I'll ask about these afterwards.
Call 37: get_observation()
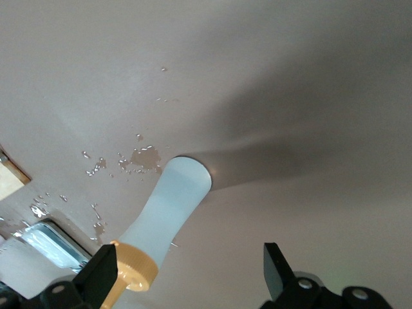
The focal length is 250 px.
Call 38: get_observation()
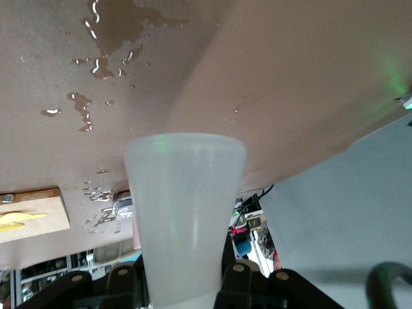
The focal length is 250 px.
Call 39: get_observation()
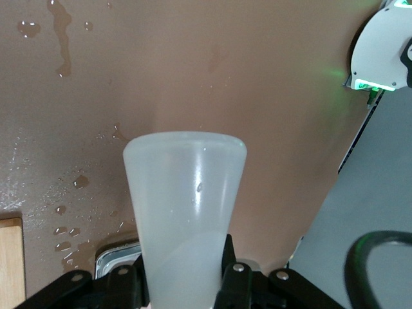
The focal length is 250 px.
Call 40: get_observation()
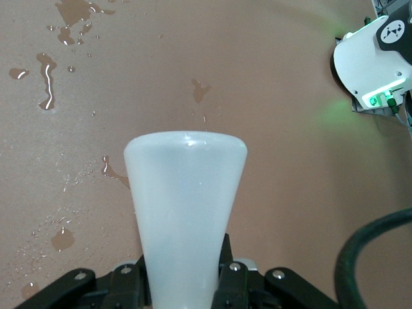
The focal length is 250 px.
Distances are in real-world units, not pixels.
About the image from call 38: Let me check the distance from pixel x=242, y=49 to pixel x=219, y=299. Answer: 8.2 inches.
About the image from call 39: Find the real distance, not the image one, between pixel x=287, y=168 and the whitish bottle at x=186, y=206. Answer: 21.9 inches.
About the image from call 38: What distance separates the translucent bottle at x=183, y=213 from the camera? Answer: 4.3 inches.
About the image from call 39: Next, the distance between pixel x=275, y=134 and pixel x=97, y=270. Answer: 16.5 inches.
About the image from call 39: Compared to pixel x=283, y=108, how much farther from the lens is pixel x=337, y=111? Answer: 4.5 inches.
